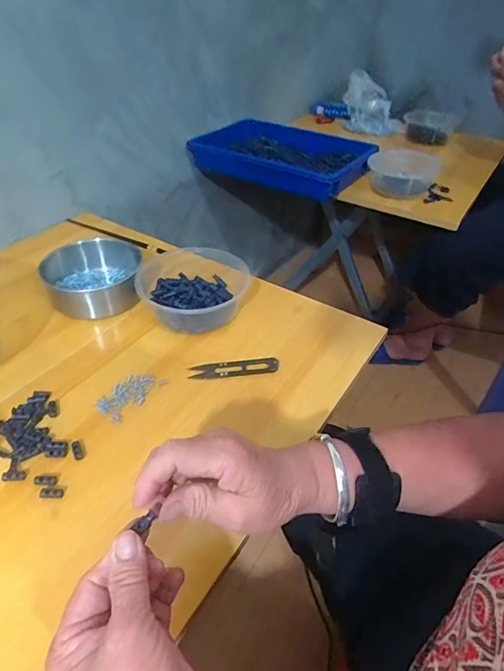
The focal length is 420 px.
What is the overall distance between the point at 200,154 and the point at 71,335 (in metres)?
0.487

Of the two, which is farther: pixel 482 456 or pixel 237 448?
pixel 482 456

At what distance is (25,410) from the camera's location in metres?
0.429

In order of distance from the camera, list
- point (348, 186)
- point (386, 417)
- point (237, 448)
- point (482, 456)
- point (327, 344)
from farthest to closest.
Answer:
point (386, 417)
point (348, 186)
point (327, 344)
point (482, 456)
point (237, 448)

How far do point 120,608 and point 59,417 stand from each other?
25.4 centimetres

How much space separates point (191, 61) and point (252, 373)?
61.4cm

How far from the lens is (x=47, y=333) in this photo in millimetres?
528

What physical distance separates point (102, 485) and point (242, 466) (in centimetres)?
18.3

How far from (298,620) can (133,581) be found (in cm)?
57.6

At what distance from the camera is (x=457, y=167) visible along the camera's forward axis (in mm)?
779

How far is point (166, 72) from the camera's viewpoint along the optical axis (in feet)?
2.424

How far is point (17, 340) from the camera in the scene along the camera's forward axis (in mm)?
519

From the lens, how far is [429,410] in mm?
1075

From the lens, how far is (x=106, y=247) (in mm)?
580

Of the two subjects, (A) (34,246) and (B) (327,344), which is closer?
(B) (327,344)

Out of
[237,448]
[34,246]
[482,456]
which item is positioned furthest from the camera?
[34,246]

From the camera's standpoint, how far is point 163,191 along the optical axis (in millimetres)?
859

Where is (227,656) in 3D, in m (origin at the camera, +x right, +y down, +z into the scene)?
(-0.038, 0.490, 0.648)

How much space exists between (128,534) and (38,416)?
9.33 inches

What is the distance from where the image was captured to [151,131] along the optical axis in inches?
30.51

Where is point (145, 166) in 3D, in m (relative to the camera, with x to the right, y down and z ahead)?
(-0.200, -0.318, 0.797)

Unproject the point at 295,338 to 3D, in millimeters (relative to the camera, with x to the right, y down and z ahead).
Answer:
(56, 4, 536)
